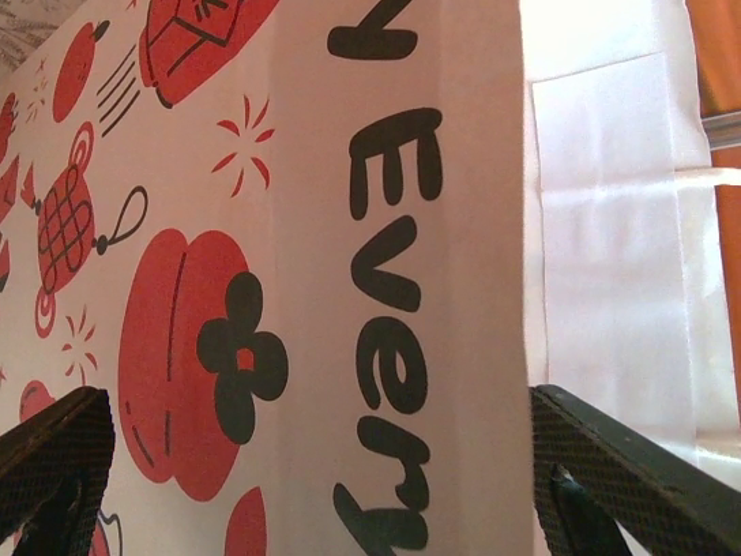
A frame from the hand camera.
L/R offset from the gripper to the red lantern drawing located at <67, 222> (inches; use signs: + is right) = -2.9
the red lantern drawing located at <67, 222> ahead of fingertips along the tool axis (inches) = 2.9
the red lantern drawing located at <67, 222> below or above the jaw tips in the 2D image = above
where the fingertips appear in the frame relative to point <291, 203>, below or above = below
